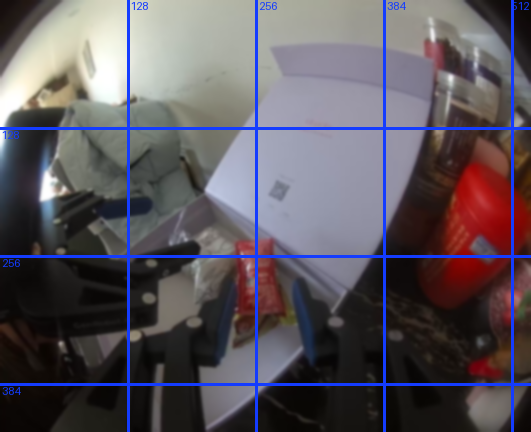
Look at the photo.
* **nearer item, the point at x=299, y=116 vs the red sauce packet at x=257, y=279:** the red sauce packet at x=257, y=279
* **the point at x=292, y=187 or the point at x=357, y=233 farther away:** the point at x=292, y=187
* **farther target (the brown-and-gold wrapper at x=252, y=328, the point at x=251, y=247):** the point at x=251, y=247
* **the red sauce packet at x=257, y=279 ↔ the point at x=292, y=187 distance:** 10 cm
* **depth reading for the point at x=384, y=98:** 16 cm
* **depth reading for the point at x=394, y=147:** 15 cm
